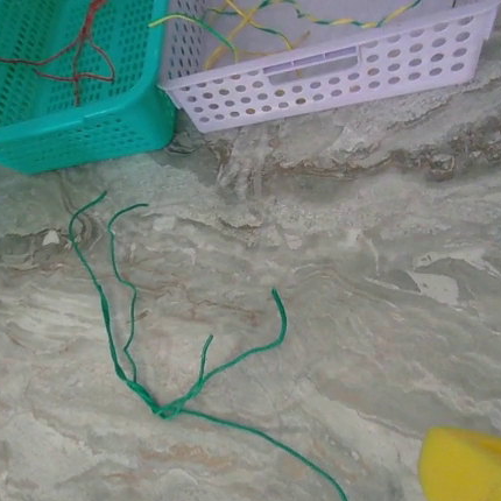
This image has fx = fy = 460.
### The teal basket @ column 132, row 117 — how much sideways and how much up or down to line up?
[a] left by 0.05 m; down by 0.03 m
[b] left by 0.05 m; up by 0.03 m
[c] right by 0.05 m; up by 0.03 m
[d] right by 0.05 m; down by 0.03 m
[b]

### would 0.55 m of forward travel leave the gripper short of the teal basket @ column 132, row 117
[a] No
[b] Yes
[a]

